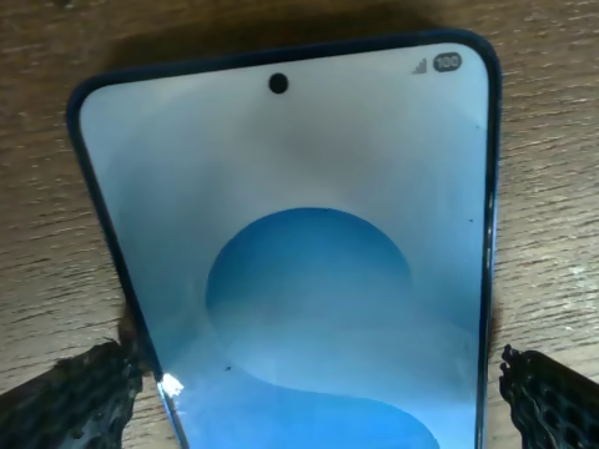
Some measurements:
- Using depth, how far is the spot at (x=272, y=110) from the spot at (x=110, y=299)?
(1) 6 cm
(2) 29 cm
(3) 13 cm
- (1)
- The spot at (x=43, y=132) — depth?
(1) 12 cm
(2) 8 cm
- (2)
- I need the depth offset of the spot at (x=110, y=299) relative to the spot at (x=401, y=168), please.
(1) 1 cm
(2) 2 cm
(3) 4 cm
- (2)
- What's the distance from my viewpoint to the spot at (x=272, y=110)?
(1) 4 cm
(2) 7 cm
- (2)
